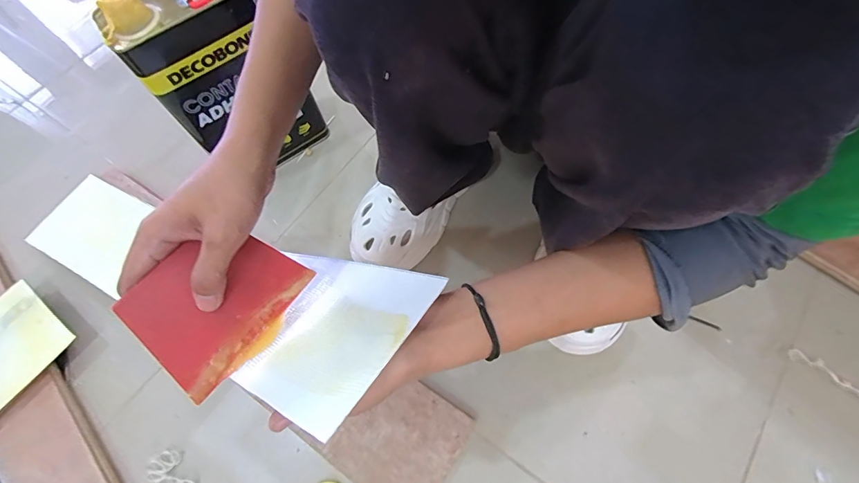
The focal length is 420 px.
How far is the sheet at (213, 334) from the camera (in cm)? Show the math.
Opposite edges: (179, 386), (311, 270)
Real span ≈ 12.1 cm
Span in pixels = √((311 - 179)² + (386 - 270)²) = 176 px
Distance = focal length · real span / span in pixels = 420 · 12.1 / 176 = 28.9 cm
